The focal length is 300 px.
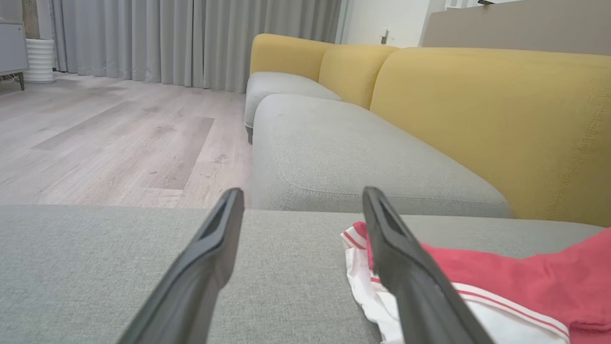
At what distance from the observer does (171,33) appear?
3147mm

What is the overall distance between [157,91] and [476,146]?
9.307ft

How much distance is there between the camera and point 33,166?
1.145m

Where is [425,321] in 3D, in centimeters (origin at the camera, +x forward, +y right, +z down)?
(6.9, 2.8, 3.4)

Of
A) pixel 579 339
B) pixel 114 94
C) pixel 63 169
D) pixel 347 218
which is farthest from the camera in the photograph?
pixel 114 94

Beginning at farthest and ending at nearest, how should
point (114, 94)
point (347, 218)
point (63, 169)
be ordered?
point (114, 94)
point (63, 169)
point (347, 218)

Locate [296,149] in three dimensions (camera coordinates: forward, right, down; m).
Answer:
(0.725, -0.022, -0.053)

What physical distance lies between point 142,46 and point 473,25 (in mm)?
3115

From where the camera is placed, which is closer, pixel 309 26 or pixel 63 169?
pixel 63 169

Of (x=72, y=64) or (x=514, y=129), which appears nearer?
(x=514, y=129)

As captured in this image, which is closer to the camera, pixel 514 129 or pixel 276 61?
pixel 514 129

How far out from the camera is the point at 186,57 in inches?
127.81

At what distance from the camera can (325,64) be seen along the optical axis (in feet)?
8.254

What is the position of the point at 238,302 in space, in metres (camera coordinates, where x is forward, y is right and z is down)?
(0.238, -0.053, 0.104)

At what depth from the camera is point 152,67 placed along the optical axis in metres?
3.219

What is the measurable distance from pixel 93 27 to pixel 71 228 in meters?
3.635

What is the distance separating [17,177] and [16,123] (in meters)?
0.741

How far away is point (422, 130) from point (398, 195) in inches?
24.46

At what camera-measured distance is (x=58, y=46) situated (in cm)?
298.4

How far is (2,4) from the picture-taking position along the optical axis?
223.8 cm

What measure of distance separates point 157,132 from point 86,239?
1.630 metres

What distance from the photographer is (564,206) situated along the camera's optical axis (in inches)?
25.85

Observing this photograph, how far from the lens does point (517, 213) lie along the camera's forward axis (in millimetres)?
722
